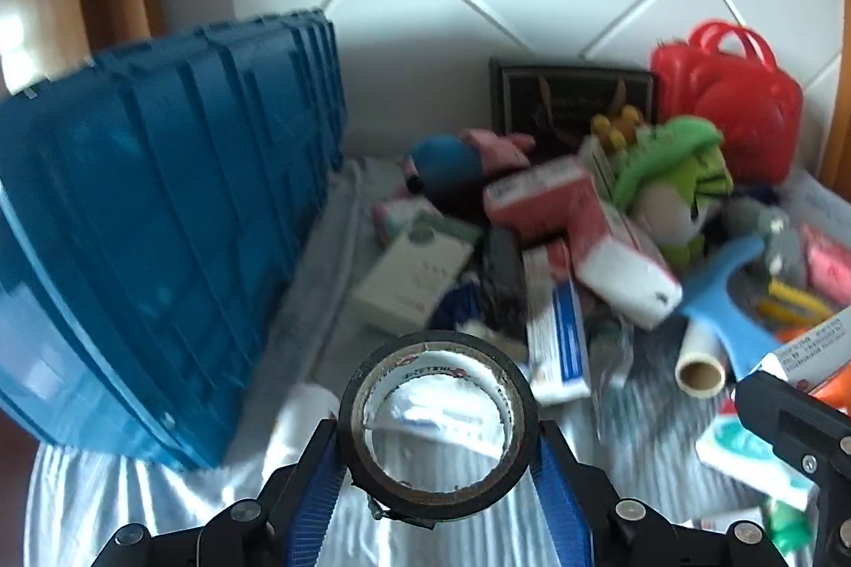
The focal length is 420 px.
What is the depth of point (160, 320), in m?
0.184
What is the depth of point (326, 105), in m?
0.465
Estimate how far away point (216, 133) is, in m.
0.224
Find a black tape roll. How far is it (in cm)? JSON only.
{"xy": [426, 353], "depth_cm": 12.1}
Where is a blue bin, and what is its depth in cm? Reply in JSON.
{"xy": [159, 185], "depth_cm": 17.5}
